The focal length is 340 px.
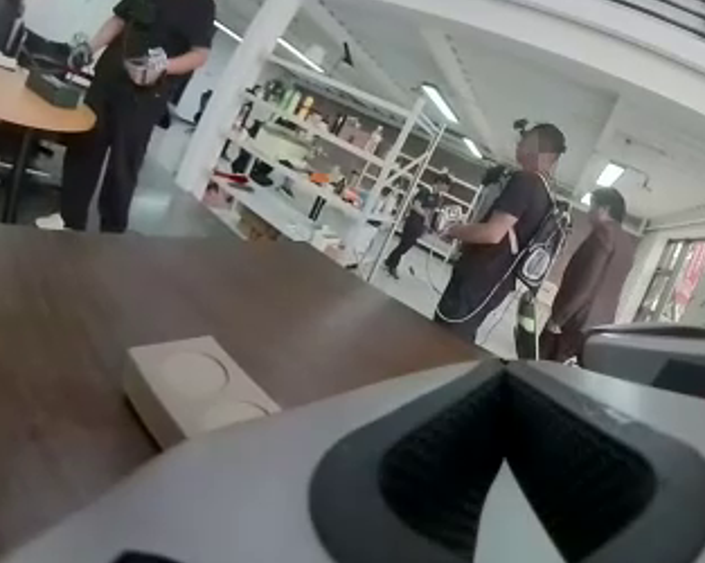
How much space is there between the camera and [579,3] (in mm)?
1325

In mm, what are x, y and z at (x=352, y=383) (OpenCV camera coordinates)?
(-5, 183, 648)

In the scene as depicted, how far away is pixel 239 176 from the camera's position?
345.9 centimetres

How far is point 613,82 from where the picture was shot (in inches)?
56.46

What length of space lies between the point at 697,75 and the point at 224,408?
8.548 feet

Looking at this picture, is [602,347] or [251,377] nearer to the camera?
[602,347]

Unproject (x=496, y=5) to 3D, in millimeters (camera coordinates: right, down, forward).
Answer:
(831, -1860, 1665)

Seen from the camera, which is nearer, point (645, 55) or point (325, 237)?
point (645, 55)

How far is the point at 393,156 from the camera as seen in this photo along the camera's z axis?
2.376 metres

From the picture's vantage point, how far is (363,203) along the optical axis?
261.4cm

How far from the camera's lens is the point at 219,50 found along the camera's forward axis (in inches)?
260.17

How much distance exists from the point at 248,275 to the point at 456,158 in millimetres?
5214

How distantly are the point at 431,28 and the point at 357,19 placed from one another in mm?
1687

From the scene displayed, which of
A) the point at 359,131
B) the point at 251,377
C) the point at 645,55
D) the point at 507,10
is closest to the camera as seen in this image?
the point at 251,377

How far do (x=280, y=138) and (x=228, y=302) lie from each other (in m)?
2.507

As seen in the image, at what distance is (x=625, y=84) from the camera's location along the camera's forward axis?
1.378m

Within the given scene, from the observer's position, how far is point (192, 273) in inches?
29.68

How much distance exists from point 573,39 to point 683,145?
189.0 cm

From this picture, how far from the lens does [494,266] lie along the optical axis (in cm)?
119.1

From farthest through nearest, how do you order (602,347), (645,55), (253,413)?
(645,55) → (253,413) → (602,347)

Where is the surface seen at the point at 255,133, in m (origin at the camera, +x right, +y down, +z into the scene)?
(-0.987, -1.329, 3.206)

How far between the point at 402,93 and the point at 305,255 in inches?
200.71
